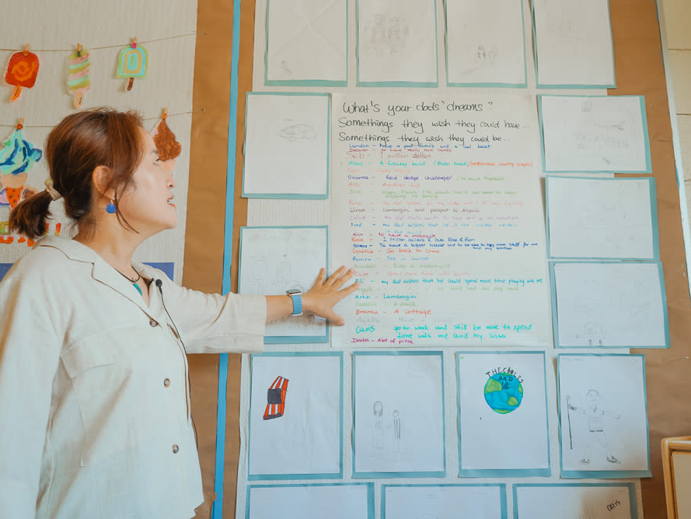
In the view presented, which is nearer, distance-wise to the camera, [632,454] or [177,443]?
[177,443]

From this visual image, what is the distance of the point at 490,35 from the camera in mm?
1614

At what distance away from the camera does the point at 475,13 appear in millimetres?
1625

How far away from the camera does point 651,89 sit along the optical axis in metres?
1.59

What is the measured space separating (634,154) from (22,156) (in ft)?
6.47

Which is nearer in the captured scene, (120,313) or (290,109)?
(120,313)

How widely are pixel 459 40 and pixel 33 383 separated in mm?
1528

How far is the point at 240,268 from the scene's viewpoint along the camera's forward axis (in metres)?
1.50

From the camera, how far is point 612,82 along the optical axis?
1.59 metres

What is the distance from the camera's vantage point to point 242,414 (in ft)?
4.75

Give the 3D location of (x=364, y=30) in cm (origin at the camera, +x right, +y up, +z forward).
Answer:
(6, 76, 161)

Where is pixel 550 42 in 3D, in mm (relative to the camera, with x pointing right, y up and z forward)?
(690, 729, 1613)

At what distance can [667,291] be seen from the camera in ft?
4.95

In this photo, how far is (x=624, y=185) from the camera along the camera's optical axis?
5.09 ft

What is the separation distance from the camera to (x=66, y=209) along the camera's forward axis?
1123mm

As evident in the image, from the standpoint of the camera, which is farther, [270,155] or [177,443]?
[270,155]

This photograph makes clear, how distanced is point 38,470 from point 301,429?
0.71 m

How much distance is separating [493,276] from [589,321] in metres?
0.33

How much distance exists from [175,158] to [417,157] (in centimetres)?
77

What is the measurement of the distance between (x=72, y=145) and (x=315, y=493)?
112 centimetres

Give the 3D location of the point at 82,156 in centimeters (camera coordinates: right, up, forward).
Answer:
(-58, 23, 108)
